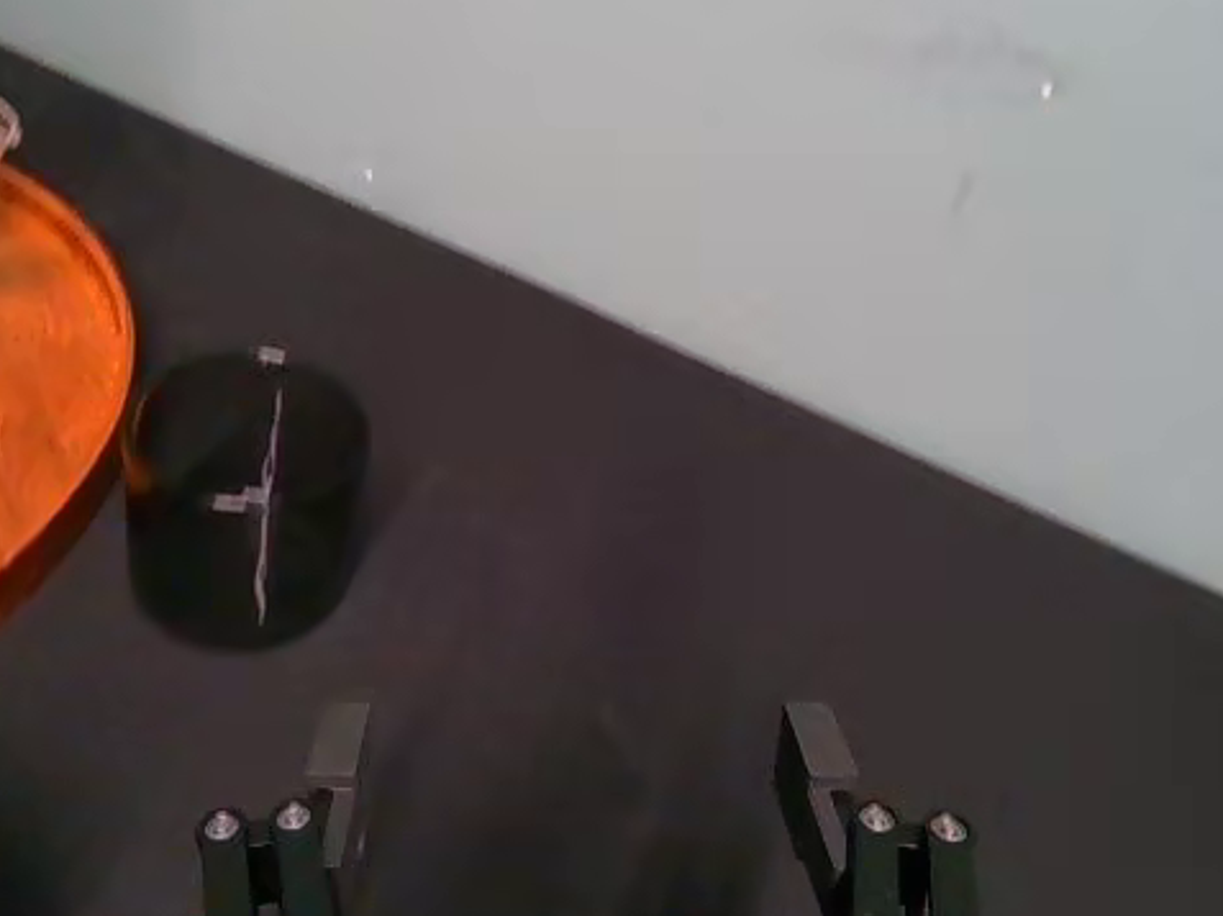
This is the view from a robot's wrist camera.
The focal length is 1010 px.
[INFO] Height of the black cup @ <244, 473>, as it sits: 5.7 cm
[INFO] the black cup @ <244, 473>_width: 6.0 cm
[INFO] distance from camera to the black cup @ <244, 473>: 32.0 cm
